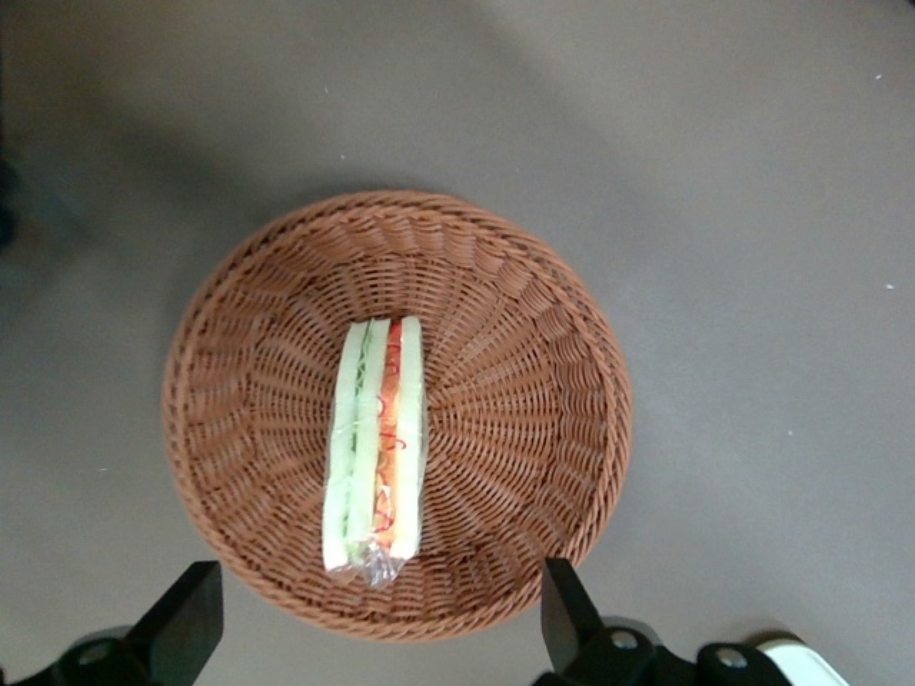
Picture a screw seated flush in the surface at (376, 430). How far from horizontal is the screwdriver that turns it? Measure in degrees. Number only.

46

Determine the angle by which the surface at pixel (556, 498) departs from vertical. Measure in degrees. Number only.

25

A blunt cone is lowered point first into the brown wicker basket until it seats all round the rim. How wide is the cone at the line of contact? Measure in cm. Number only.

27

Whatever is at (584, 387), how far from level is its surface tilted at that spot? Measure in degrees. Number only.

64

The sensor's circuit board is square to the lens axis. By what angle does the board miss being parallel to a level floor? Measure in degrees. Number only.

10

